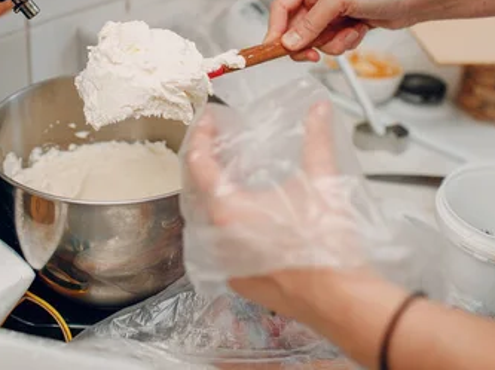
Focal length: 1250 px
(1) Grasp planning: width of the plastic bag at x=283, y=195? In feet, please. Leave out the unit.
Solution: 0.7
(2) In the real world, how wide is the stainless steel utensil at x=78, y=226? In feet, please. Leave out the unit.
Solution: 0.8
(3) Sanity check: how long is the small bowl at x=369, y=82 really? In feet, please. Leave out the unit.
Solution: 0.3
